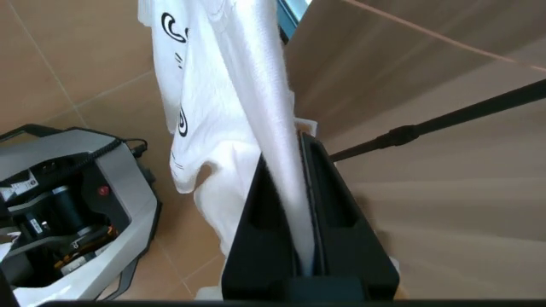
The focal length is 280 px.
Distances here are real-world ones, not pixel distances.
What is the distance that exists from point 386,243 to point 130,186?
1.046 meters

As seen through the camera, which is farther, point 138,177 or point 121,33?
point 121,33

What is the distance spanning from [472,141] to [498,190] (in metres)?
0.119

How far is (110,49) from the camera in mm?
1134

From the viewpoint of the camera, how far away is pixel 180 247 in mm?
1105

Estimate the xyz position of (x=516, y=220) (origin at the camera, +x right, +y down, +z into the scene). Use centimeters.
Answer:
(53.4, 14.7, 57.6)

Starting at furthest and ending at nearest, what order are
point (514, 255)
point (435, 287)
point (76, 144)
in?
point (435, 287), point (76, 144), point (514, 255)

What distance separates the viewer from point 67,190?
33.16 inches

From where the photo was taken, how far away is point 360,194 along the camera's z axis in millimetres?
1168

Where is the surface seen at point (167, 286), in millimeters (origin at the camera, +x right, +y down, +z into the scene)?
(-398, 530, 1075)

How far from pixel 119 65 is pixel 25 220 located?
67.5 cm

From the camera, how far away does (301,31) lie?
2.945 ft

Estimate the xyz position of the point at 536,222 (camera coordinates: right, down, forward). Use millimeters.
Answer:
(539, 141, 539)

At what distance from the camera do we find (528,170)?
50.7cm

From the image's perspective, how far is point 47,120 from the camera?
1041mm

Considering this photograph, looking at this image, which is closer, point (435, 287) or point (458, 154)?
point (458, 154)

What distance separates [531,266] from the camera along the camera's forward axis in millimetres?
602

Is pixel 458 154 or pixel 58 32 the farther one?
pixel 58 32

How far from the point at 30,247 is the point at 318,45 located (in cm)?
101.7

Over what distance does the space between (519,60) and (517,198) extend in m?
0.287

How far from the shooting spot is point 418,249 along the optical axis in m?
0.978

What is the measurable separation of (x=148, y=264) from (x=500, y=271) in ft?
3.737

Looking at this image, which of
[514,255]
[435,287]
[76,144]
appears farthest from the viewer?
[435,287]
